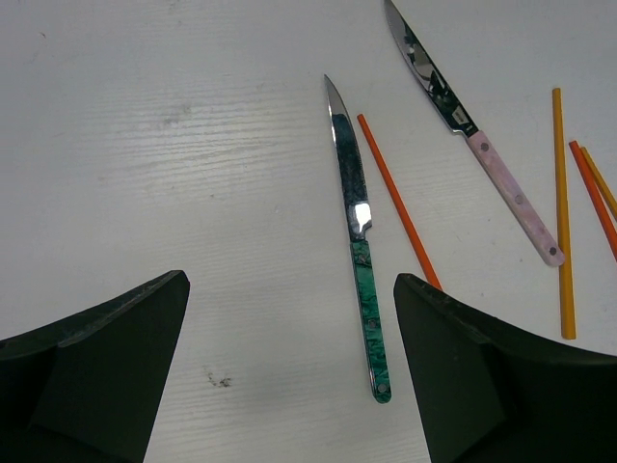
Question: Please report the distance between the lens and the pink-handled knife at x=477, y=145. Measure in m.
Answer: 0.273 meters

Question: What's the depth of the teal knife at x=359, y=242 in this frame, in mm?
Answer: 264 millimeters

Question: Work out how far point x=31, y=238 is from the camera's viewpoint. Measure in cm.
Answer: 25.3 centimeters

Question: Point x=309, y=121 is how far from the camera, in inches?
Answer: 10.5 inches

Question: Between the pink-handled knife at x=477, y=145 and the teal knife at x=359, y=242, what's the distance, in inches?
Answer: 4.5 inches

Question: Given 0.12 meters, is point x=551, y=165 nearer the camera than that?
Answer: no

